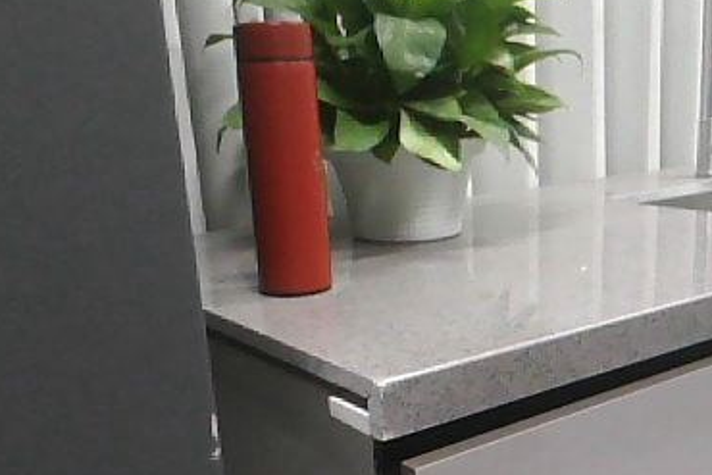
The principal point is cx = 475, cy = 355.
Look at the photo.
Output the position of the plant relative to the camera: x, y, z in inches, axes x forward, y left, z up. Answer: (35.9, 2.0, 11.6)
How is the red bottle positioned relative to the camera? Give its x, y, z in inches, where the axes are x forward, y left, z up. Answer: (30.2, 6.3, 8.7)
